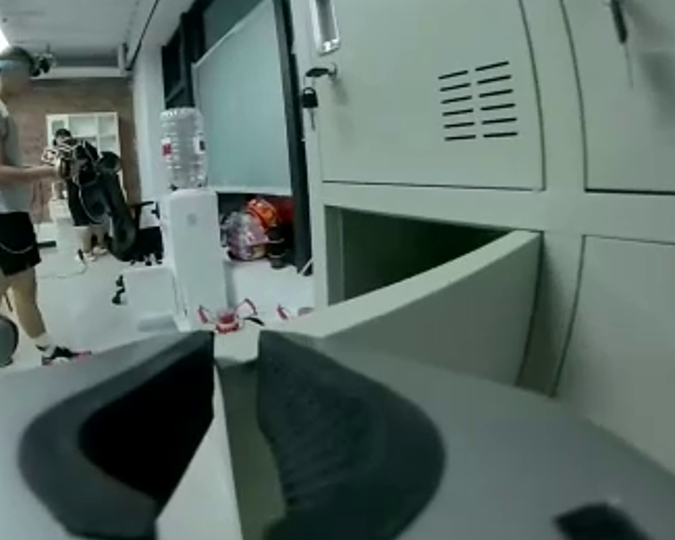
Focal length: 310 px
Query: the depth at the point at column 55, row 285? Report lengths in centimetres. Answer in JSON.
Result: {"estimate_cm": 211}
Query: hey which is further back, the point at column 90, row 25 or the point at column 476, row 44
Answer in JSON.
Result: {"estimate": "point at column 90, row 25"}
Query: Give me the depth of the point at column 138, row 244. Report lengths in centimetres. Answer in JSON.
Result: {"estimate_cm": 203}
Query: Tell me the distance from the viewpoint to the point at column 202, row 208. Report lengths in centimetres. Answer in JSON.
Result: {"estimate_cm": 152}
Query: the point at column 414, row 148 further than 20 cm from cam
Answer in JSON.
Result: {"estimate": true}
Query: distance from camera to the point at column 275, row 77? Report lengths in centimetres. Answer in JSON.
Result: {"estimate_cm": 158}
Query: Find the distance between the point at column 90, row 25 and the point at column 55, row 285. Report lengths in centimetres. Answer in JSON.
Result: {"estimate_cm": 307}
